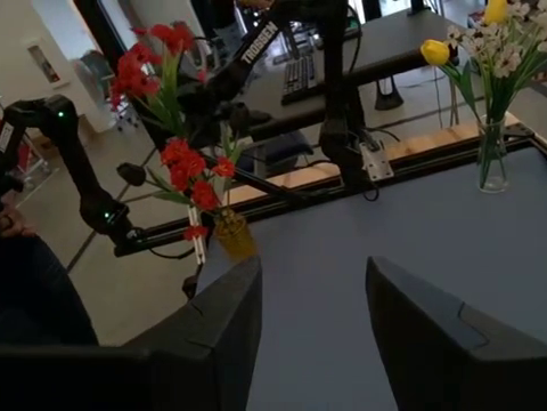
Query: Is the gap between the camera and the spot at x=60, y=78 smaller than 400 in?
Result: Yes
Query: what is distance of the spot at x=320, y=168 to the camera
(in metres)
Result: 0.967 m
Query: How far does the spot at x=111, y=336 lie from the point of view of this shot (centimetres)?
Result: 204.9 cm
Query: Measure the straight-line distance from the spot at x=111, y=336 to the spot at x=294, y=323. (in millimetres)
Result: 1797 mm
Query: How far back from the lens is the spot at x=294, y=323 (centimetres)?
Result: 60.5 cm
